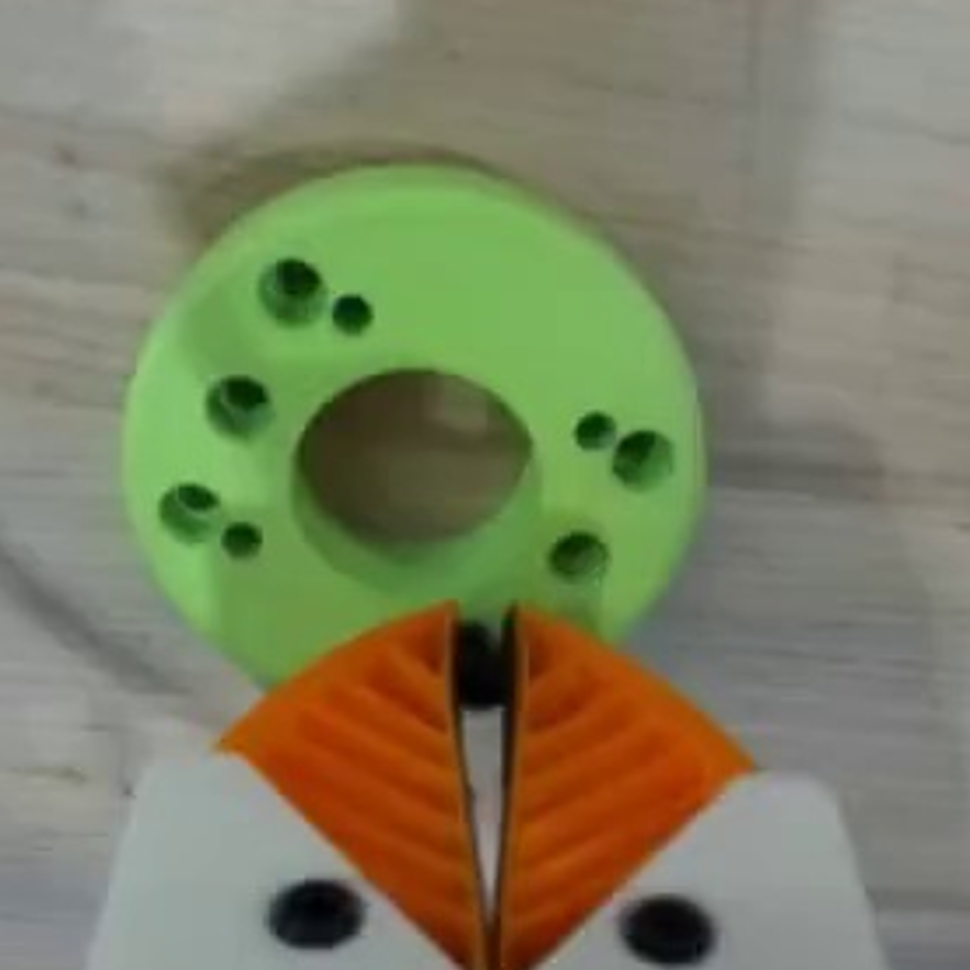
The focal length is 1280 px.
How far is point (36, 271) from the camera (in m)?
0.196
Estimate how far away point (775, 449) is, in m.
0.215
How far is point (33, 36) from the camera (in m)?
0.180
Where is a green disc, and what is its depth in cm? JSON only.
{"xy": [411, 267], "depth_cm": 17.8}
